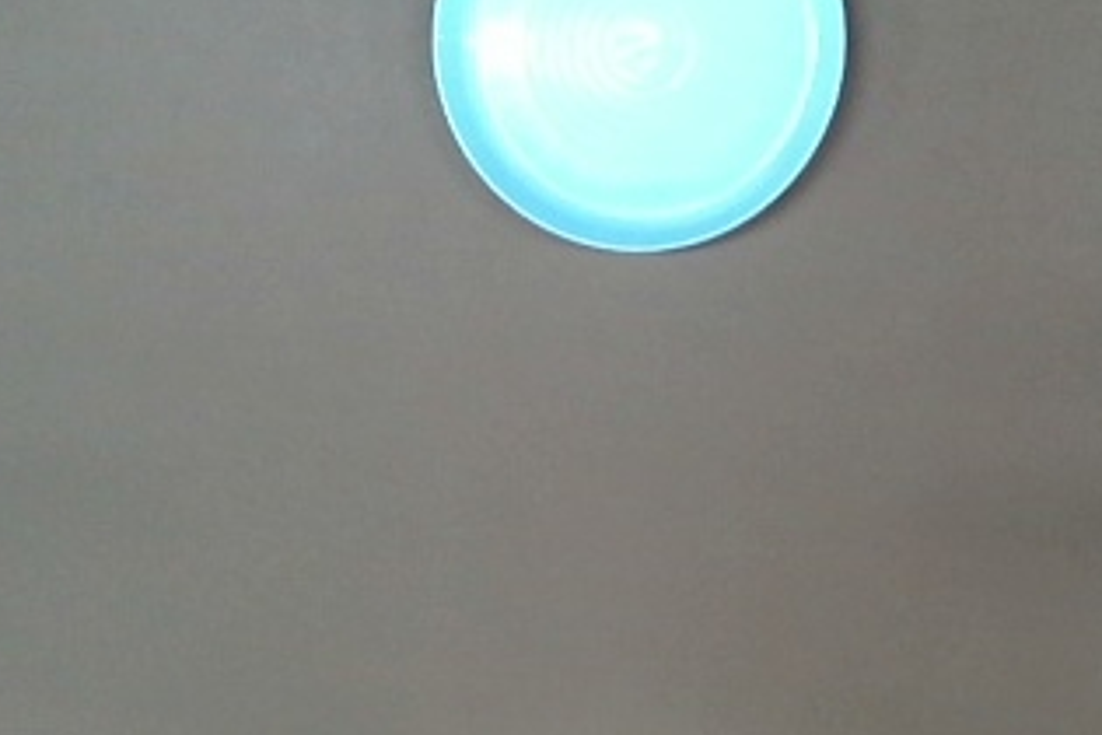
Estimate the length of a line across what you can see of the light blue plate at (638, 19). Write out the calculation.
Real size ≈ 18.4 cm
Edge pixels: (435, 40), (844, 40)
Apparent size = 844 - 435 = 409 px
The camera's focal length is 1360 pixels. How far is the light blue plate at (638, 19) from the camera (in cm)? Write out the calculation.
Depth = focal length × real size / apparent size = 1360 × 18.4 / 409 = 61.2 cm
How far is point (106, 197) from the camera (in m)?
0.648
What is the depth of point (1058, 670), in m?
0.641
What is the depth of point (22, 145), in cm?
64.8
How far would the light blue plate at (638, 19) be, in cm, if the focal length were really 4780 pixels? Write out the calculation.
Depth = focal length × real size / apparent size = 4780 × 18.4 / 409 = 215.0 cm
